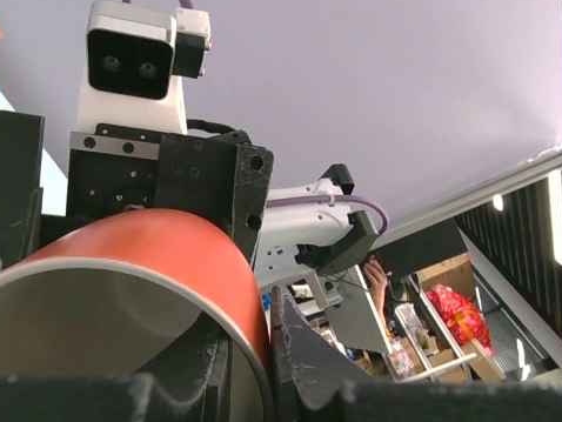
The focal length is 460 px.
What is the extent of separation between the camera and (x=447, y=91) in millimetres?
879

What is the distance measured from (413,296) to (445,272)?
29.9 cm

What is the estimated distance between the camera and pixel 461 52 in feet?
2.768

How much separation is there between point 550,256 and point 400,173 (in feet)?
9.534

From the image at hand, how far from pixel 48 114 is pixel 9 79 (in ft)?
0.256

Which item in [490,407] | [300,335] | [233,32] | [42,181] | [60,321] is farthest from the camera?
[233,32]

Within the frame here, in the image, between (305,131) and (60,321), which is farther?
(305,131)

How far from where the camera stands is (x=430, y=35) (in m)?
0.821

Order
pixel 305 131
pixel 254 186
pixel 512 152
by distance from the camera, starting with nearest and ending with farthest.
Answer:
pixel 254 186 → pixel 305 131 → pixel 512 152

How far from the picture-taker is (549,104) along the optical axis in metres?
0.922

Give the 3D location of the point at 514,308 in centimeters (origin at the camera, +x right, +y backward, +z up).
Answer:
(182.8, -363.1, -76.8)

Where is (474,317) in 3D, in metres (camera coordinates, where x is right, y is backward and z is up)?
(1.405, -3.355, -0.781)

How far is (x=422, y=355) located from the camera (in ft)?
10.961

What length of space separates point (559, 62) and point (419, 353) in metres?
2.845

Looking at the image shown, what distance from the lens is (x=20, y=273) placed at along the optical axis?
102mm

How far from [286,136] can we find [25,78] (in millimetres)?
459

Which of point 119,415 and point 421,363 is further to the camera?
point 421,363

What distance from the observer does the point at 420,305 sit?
3.499 m

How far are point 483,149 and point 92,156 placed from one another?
87.6 cm

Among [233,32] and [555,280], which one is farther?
[555,280]

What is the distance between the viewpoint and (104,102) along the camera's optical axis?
25.3 cm

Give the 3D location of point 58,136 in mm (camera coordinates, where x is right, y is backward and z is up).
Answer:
(-396, -804, 132)

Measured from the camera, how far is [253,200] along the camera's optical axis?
0.252 metres
